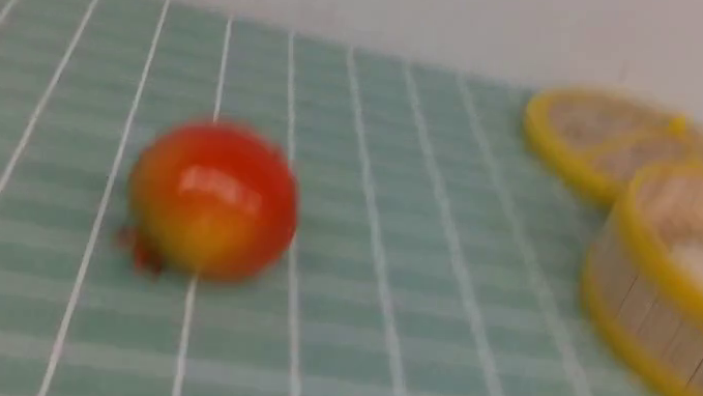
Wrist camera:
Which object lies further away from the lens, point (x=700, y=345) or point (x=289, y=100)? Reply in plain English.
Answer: Ranking point (x=700, y=345) and point (x=289, y=100) by depth, the farther comes out as point (x=289, y=100).
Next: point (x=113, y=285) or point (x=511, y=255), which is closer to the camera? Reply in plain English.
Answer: Point (x=113, y=285) and point (x=511, y=255) differ in depth, and the closer of them is point (x=113, y=285).
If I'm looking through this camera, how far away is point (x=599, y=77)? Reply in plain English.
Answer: From where the picture was taken, point (x=599, y=77) is about 0.693 m away.
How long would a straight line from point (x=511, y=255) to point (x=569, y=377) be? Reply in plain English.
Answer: Measured in 3D, the distance from point (x=511, y=255) to point (x=569, y=377) is 0.093 m.
